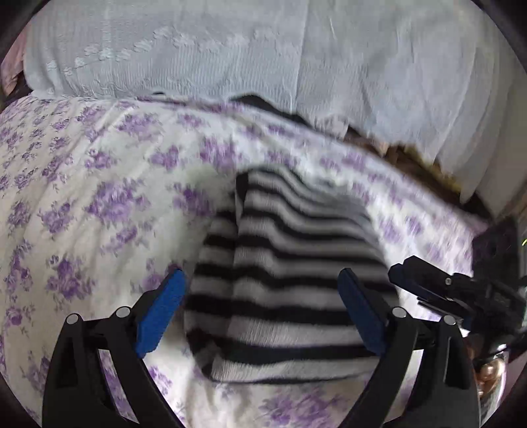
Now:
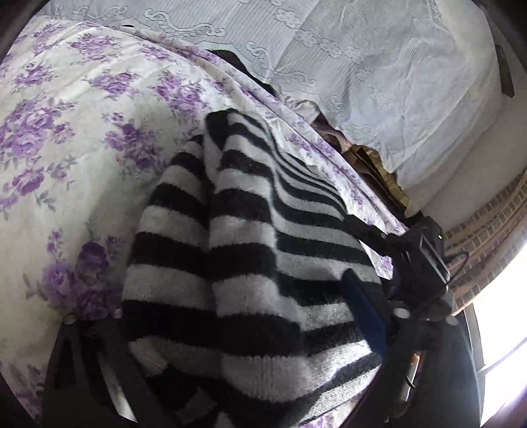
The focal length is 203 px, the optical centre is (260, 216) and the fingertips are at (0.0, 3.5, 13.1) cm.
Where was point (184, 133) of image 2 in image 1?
[228, 183]
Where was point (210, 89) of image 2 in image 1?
[242, 138]
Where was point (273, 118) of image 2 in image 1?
[302, 146]
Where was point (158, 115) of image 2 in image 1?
[206, 176]
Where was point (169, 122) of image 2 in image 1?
[216, 179]
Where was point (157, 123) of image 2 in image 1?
[207, 182]
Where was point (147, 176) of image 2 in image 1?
[206, 221]
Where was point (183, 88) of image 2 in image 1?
[219, 147]
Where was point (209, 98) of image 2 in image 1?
[243, 147]
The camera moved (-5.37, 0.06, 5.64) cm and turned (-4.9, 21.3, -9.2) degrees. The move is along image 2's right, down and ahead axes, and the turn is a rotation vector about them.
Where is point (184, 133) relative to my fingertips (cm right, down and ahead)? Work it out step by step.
Match in image 1: (228, 183)
Lens distortion: too large to triangulate
Estimated depth ≈ 16.4 cm
Right of the camera ≈ -6.9 cm
Down from the camera ≈ -7.5 cm
Offset = (right, down, depth) - fingertips = (-6.9, -7.5, 16.4) - (0.0, 3.5, 13.1) = (-6.9, -11.0, 3.3) cm
If I closed now, would that point be between the fingertips? no
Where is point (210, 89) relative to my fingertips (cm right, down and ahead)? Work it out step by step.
Match in image 1: (242, 138)
Lens distortion: too large to triangulate
Estimated depth ≈ 22.2 cm
Right of the camera ≈ -6.6 cm
Down from the camera ≈ -16.6 cm
Offset = (right, down, depth) - fingertips = (-6.6, -16.6, 22.2) - (0.0, 3.5, 13.1) = (-6.6, -20.1, 9.1) cm
If I closed now, would that point be between the fingertips? no
